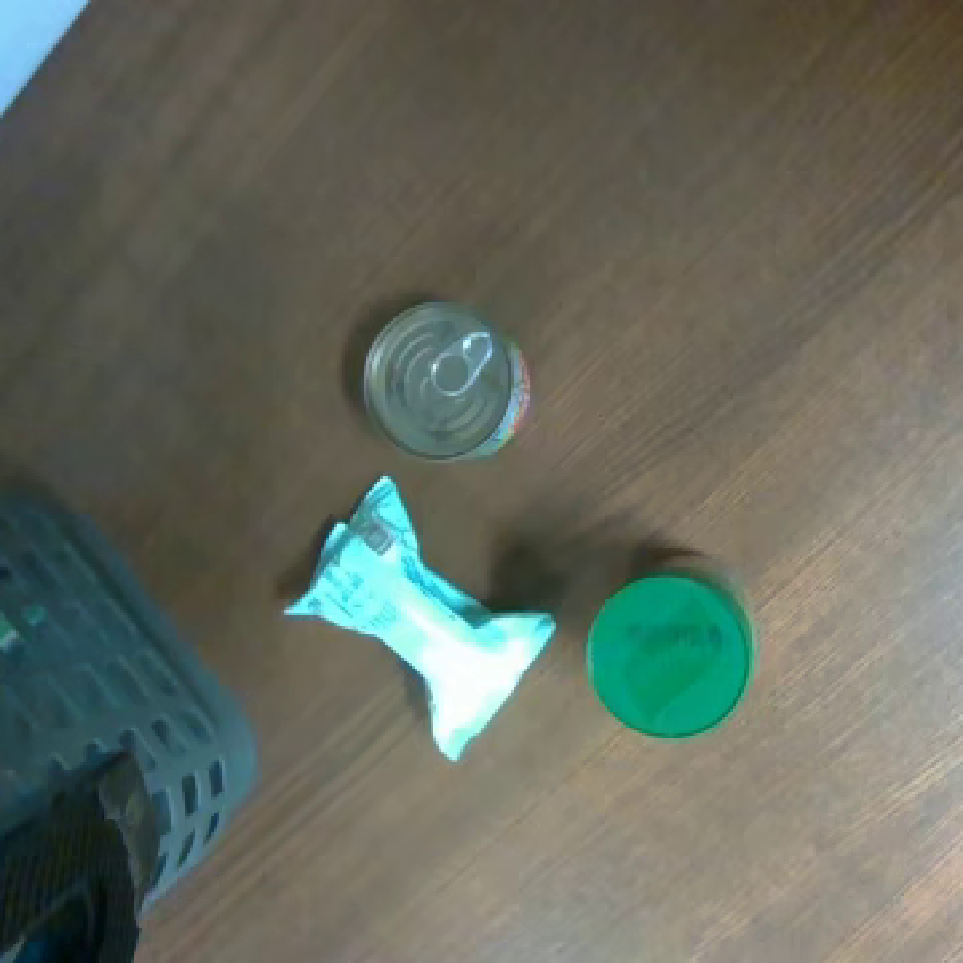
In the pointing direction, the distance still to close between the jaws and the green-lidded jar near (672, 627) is 8.6 inches.
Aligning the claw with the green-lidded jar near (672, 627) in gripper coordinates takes 1.1 inches right and 5.0 inches down.
